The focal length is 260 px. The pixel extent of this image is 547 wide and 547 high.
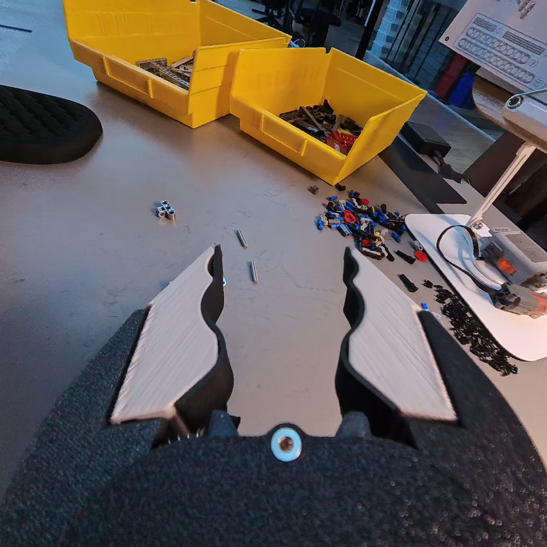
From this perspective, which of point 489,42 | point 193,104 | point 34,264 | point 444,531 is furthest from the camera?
point 193,104

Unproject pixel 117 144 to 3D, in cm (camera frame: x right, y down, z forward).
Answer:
(-19.4, -16.1, 34.2)

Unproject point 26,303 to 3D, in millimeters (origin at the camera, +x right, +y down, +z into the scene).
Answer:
(-175, 21, 198)

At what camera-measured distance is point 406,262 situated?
0.316 m

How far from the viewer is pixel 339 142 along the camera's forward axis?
0.455m

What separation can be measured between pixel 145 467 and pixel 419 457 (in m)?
0.051

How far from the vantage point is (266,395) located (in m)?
0.189

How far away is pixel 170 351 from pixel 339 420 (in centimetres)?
15.9

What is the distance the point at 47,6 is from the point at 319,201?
3.754m

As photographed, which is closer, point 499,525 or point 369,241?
point 499,525

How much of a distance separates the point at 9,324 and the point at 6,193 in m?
0.145

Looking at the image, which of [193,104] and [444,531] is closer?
[444,531]

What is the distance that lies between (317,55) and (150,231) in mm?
479

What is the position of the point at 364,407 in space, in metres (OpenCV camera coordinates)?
(0.024, 0.035, 0.067)

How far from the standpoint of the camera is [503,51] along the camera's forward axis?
243mm

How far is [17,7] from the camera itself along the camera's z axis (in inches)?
90.76

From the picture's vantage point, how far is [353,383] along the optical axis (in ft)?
0.225

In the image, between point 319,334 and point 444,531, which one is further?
point 319,334

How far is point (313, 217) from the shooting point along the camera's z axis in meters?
0.334

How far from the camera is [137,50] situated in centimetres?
47.3

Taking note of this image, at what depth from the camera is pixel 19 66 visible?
1.344 ft

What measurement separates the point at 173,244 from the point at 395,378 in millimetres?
238

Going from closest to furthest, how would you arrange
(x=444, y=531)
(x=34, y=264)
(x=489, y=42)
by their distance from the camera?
(x=444, y=531) → (x=34, y=264) → (x=489, y=42)
